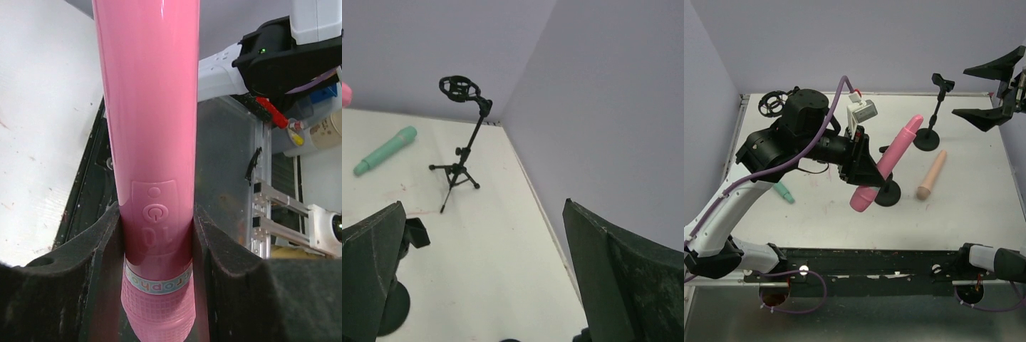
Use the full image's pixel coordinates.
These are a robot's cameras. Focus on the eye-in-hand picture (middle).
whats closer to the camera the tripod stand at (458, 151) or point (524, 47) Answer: The tripod stand at (458, 151)
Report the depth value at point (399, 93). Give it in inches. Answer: Roughly 36.1 inches
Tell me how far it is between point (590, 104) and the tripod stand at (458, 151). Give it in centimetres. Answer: Roughly 38.7 centimetres
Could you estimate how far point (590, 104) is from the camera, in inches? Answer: Roughly 31.0 inches
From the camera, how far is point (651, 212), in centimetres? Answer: Roughly 64.1 centimetres
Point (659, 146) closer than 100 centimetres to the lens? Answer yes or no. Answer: Yes
